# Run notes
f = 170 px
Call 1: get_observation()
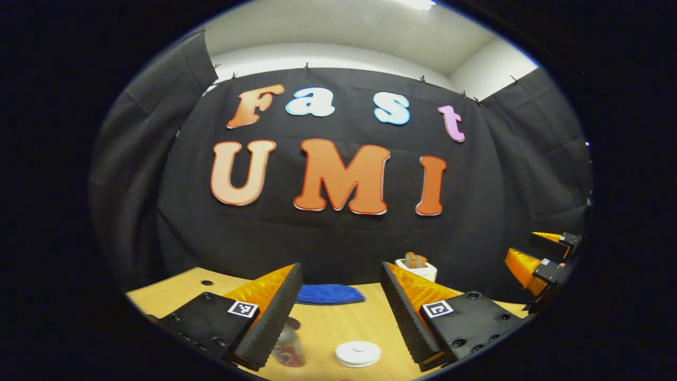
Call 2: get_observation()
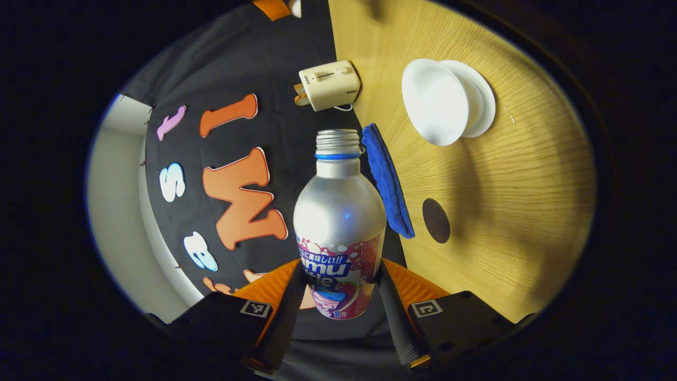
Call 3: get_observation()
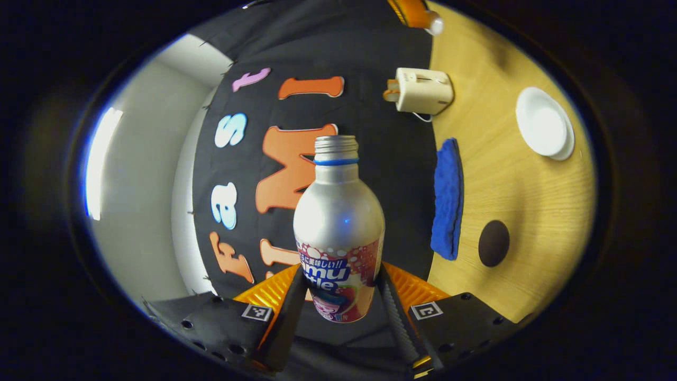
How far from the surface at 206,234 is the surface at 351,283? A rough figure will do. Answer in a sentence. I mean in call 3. The 3D distance between the surface at 351,283 and the surface at 206,234 comes to 107 centimeters.
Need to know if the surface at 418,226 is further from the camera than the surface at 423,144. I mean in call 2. Yep
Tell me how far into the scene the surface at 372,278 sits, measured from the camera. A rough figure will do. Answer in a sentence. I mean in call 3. Along the camera's viewing axis, the surface at 372,278 is 11 centimeters out.
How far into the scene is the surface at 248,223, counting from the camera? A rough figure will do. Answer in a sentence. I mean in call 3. Relative to the camera, the surface at 248,223 sits at a depth of 66 centimeters.
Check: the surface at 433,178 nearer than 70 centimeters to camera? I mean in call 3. Yep
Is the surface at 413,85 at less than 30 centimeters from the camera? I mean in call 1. Nope
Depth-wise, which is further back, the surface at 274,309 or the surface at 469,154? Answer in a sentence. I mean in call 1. Of the surface at 274,309 and the surface at 469,154, the more distant from the viewpoint is the surface at 469,154.
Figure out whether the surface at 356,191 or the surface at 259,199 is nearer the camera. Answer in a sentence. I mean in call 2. Weighing the surface at 259,199 against the surface at 356,191 for camera distance, the nearer is the surface at 356,191.
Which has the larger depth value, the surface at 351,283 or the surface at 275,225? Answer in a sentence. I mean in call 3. Of the surface at 351,283 and the surface at 275,225, the one farther from the camera is the surface at 275,225.
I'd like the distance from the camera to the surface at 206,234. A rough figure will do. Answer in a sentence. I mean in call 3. The distance between the lens and the surface at 206,234 is 77 centimeters.
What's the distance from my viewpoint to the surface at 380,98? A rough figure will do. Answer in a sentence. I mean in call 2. Seen from the camera, the surface at 380,98 lies at a depth of 33 centimeters.
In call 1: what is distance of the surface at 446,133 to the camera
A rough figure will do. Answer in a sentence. The distance between the lens and the surface at 446,133 is 69 centimeters.
